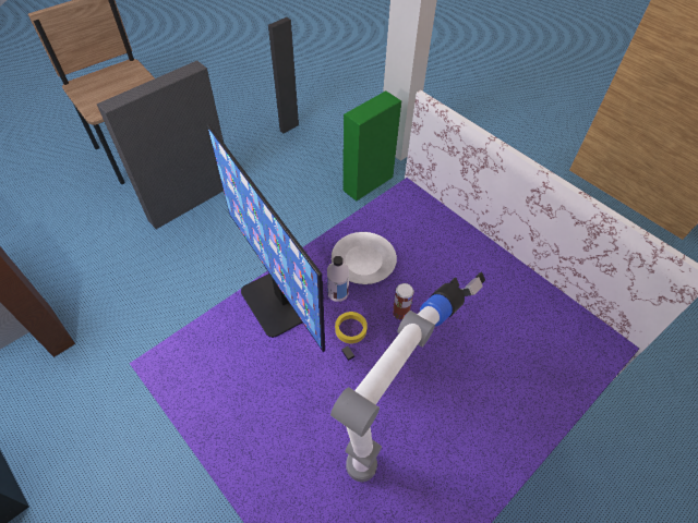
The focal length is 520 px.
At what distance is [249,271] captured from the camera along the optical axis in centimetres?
269.6

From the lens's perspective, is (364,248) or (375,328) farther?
(364,248)

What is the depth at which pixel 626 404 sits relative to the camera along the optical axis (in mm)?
2301

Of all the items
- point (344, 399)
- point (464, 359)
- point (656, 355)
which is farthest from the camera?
point (656, 355)

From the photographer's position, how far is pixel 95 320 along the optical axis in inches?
98.77

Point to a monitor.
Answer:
(273, 254)

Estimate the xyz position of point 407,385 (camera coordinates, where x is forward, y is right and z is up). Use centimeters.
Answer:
(151.9, 16.9, -35.9)

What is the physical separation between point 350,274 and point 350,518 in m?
0.740

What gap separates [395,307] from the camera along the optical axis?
161.1 cm

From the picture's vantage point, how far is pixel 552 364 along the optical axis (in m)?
1.566

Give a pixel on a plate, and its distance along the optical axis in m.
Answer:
[365,257], 1.789 m

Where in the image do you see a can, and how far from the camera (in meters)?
(402, 301), 1.558 meters

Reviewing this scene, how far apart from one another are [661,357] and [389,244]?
5.075 feet

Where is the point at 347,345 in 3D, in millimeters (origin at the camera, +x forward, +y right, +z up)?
(1591, -5, -257)

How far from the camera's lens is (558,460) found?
2.154 metres

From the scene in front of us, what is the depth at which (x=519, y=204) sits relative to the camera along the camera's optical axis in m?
1.655

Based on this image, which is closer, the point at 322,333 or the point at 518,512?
the point at 322,333

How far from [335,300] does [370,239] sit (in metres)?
0.276

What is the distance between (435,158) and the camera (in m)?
1.842

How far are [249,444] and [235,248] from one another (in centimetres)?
152.0
